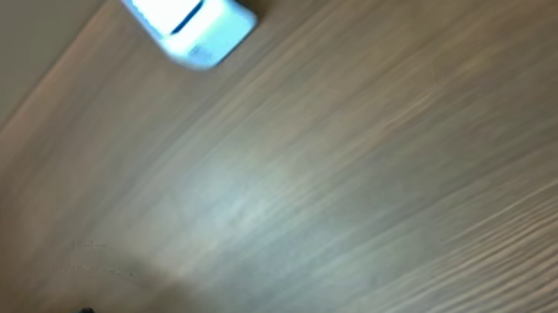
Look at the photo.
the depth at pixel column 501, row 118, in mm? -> 414
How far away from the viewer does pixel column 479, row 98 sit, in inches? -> 16.7
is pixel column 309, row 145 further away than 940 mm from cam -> no
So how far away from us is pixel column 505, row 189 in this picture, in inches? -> 16.3
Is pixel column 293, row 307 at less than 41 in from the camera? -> yes
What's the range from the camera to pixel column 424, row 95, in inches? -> 17.8
